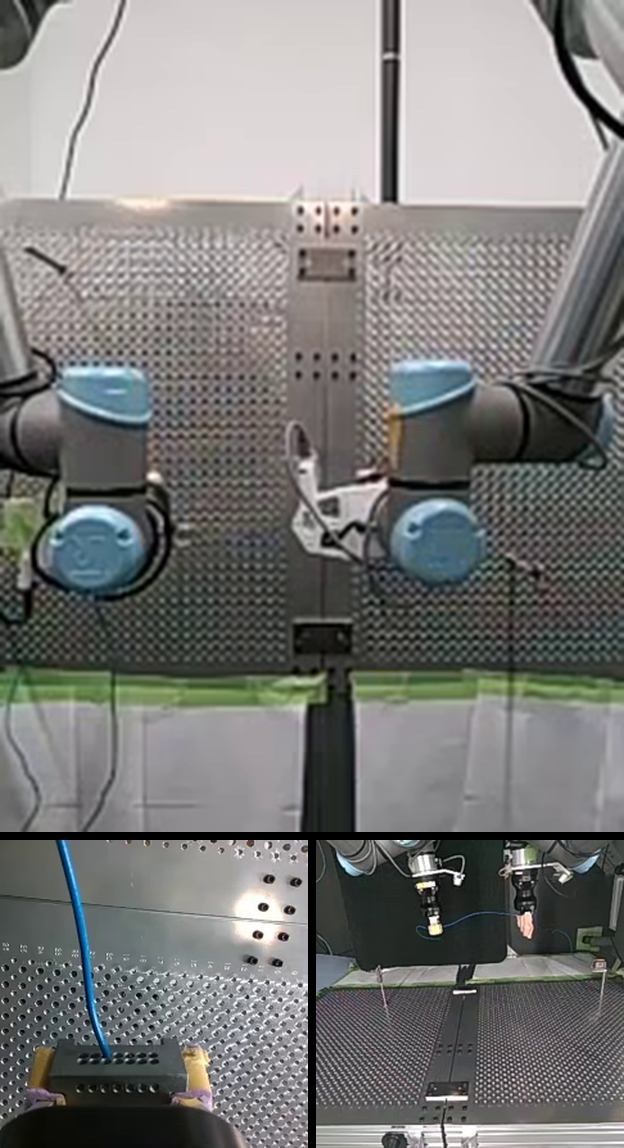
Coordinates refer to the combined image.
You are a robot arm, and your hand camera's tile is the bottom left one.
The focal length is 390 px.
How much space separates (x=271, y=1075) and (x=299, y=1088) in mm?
43

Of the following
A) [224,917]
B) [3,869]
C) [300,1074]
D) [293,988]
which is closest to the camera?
[3,869]

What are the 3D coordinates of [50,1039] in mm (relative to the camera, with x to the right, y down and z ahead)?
(-128, 57, 469)

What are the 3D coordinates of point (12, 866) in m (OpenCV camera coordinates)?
(-0.153, -0.138, 0.409)

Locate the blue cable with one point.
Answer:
[83,942]

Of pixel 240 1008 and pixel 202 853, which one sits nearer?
pixel 202 853

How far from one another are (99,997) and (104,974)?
0.029 metres

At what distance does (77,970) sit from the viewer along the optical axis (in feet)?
1.470

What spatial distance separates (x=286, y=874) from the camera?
445 millimetres

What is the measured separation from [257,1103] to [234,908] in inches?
10.10

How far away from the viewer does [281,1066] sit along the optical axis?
51.2 cm

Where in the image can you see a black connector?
(117, 1060)

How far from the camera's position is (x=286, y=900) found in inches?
17.85

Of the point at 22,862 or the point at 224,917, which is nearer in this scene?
the point at 22,862

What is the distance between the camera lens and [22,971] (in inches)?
17.50

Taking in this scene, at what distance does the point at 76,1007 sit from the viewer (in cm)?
46.1

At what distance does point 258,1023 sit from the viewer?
1.615 ft

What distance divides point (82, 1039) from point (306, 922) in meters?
0.294

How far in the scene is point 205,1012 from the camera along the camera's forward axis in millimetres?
480
